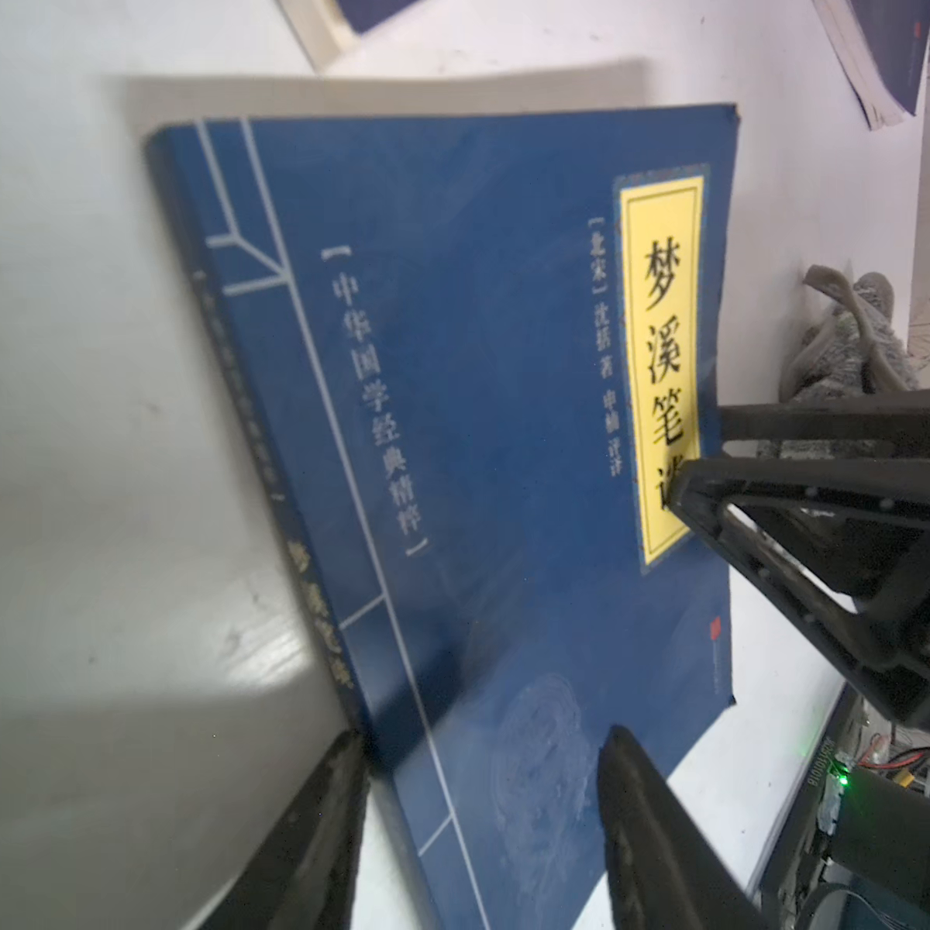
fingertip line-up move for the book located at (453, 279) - Left: 7 mm / up: 73 mm
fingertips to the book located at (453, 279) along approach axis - 33 mm
